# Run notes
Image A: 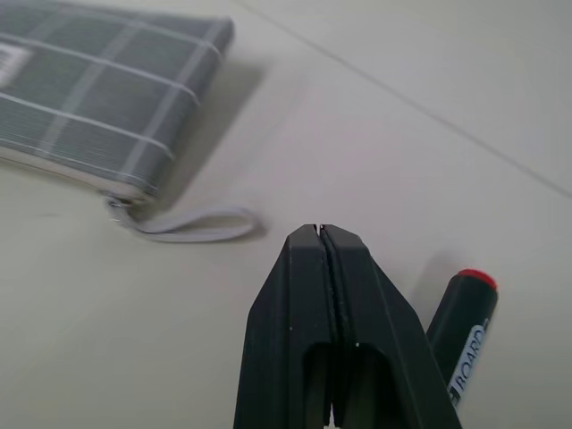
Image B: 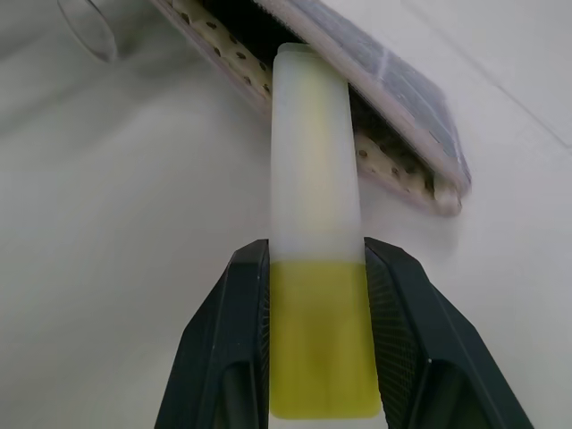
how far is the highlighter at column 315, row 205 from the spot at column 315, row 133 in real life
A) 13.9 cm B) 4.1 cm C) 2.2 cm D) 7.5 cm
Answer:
C)
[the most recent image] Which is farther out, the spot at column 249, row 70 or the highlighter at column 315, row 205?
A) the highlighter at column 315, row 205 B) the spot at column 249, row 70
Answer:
B)
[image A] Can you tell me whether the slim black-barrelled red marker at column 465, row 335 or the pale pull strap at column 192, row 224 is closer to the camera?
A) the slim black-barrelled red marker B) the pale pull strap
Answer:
A)
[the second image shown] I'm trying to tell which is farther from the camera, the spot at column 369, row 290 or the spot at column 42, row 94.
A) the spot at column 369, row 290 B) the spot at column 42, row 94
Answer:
B)
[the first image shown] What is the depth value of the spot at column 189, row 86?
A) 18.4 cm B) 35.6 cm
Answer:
A)
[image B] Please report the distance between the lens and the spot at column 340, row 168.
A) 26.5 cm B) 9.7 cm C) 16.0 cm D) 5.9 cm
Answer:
B)
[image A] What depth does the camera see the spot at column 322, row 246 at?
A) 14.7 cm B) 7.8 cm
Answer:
B)
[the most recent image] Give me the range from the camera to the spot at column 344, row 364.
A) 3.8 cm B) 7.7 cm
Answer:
B)
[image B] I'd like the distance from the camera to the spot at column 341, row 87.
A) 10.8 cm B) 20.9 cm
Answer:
A)
